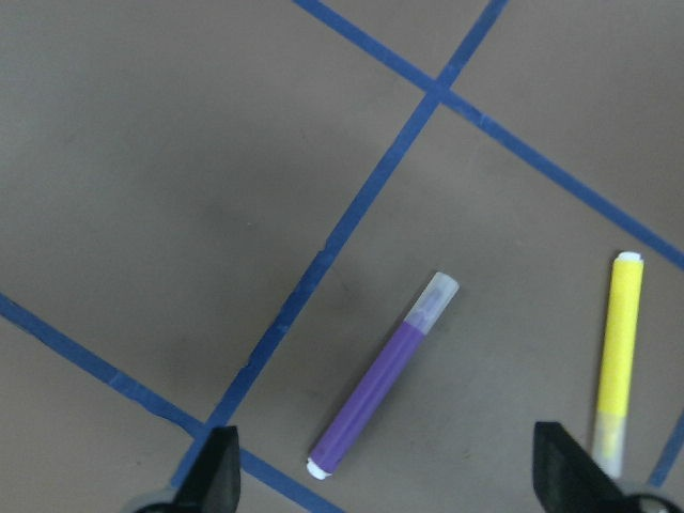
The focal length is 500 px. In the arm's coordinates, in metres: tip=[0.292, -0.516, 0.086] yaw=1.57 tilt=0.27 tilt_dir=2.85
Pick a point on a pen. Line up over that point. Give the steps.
Pen: pixel (383, 387)
Going straight down, the gripper lands at: (356, 396)
Offset right in the image ~ 0.014 m
Offset up in the image ~ 0.004 m
Image right, in the arm's axes = (cos(yaw), sin(yaw)) = (cos(1.57), sin(1.57)) = (0.001, 1.000)
Image up, in the arm's axes = (-sin(yaw), cos(yaw)) = (-1.000, 0.001)
Move = offset right * image right + offset up * image up = 0.014 * (0.001, 1.000) + 0.004 * (-1.000, 0.001) = (-0.004, 0.014) m
Target = tip + move = (0.292, -0.516) + (-0.004, 0.014) = (0.288, -0.502) m
Length of the move = sqrt((-0.004)**2 + 0.014**2) = 0.015 m
Lined up before the move (within 0.02 m)? 0.015 < 0.02, so yes
